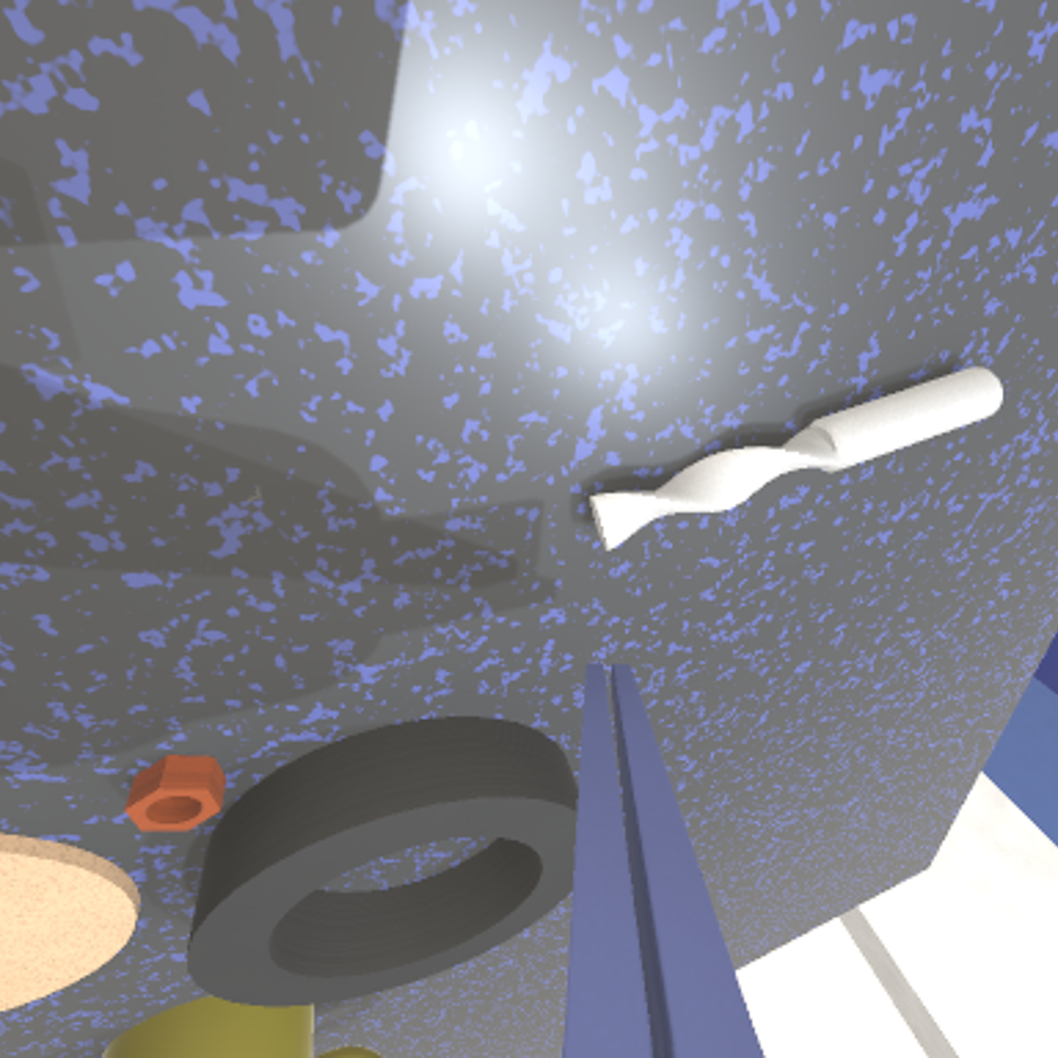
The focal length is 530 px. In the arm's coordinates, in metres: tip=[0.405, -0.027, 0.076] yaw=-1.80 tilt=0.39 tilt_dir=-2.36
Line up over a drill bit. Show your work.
Drill bit: pixel (811, 447)
Going straight down, the gripper lands at: (561, 581)
Offset right in the picture ≈ 0.055 m
Offset up in the picture ≈ 0.033 m
Picture right, in the arm's axes = (cos(yaw), sin(yaw)) = (cos(-1.80), sin(-1.80)) = (-0.227, -0.974)
Picture up, in the arm's axes = (-sin(yaw), cos(yaw)) = (0.974, -0.227)
Move = offset right * picture right + offset up * picture up = 0.055 * (-0.227, -0.974) + 0.033 * (0.974, -0.227) = (0.020, -0.061) m
Target = tip + move = (0.405, -0.027) + (0.020, -0.061) = (0.425, -0.088) m
Distance to move = sqrt(0.020^2 + (-0.061)^2) = 0.064 m
Lined up to begin with (within 0.02 m)? 0.064 >= 0.02, so no
